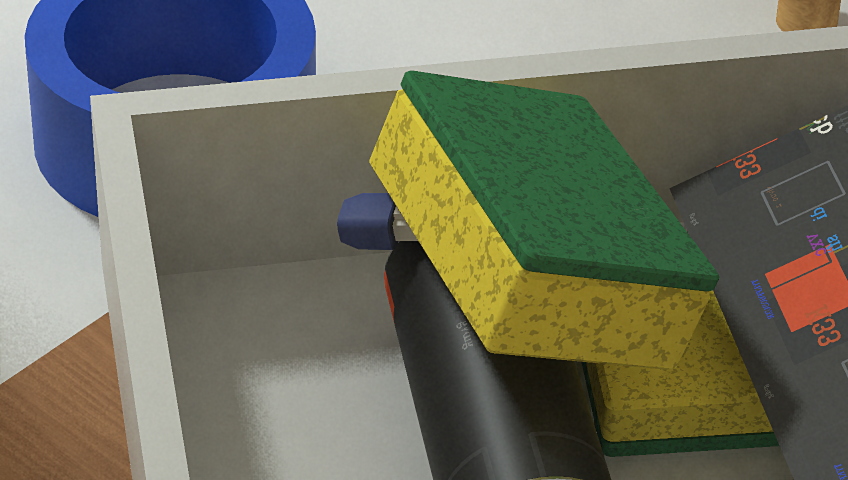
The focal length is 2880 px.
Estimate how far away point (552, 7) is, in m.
1.127
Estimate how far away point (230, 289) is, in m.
0.995
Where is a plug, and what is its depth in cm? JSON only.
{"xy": [372, 222], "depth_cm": 93.5}
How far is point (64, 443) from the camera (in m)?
0.941
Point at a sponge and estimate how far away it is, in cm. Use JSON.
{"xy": [541, 223], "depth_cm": 86.7}
